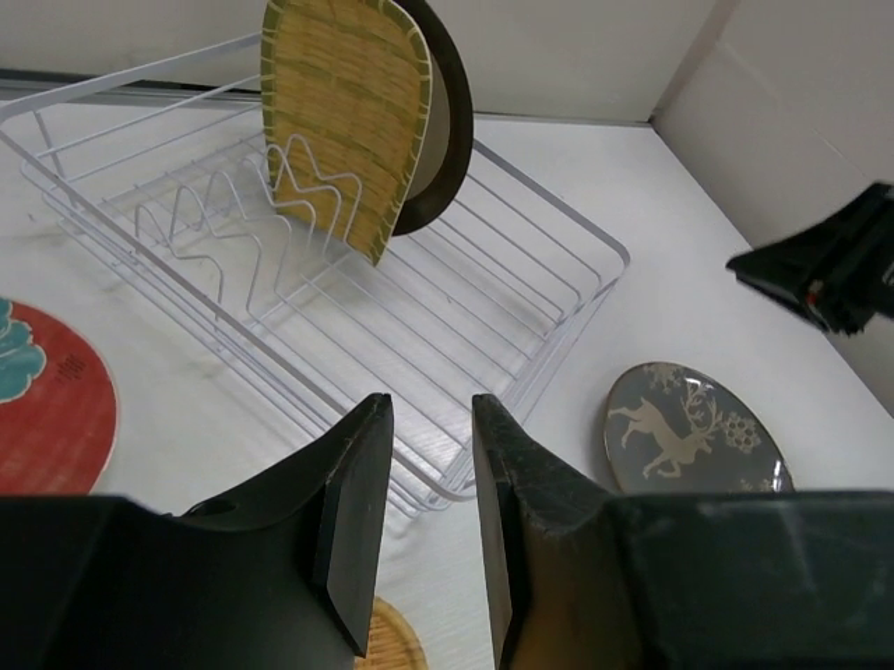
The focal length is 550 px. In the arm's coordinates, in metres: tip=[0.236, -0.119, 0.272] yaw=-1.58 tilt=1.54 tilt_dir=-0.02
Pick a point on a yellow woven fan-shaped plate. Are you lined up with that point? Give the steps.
Yellow woven fan-shaped plate: pixel (345, 63)
Going straight down, the gripper lands at: (311, 605)
Error right in the picture ≈ -0.048 m (measured in the arm's xy plane; from this camera angle, the point appears right of the landing spot)
Error up in the picture ≈ 0.364 m
Picture right, in the arm's axes = (cos(yaw), sin(yaw)) = (cos(-1.58), sin(-1.58)) = (-0.009, -1.000)
Picture up, in the arm's axes = (-sin(yaw), cos(yaw)) = (1.000, -0.009)
Move = error right × picture right + error up × picture up = -0.048 × (-0.009, -1.000) + 0.364 × (1.000, -0.009) = (0.364, 0.045) m
Target = tip + move = (0.236, -0.119) + (0.364, 0.045) = (0.600, -0.074) m
Length of the move = √(0.364² + 0.045²) = 0.367 m
Lined up (within 0.02 m)? 0.367 ≥ 0.02, so no
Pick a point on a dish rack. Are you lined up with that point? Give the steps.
Dish rack: pixel (477, 303)
Going straight down, the gripper lands at: (311, 605)
Error right in the picture ≈ 0.122 m
Error up in the picture ≈ 0.292 m
Picture right, in the arm's axes = (cos(yaw), sin(yaw)) = (cos(-1.58), sin(-1.58)) = (-0.009, -1.000)
Picture up, in the arm's axes = (-sin(yaw), cos(yaw)) = (1.000, -0.009)
Move = error right × picture right + error up × picture up = 0.122 × (-0.009, -1.000) + 0.292 × (1.000, -0.009) = (0.291, -0.125) m
Target = tip + move = (0.236, -0.119) + (0.291, -0.125) = (0.527, -0.244) m
Length of the move = √(0.291² + (-0.125)²) = 0.317 m
Lined up (within 0.02 m)? 0.317 ≥ 0.02, so no
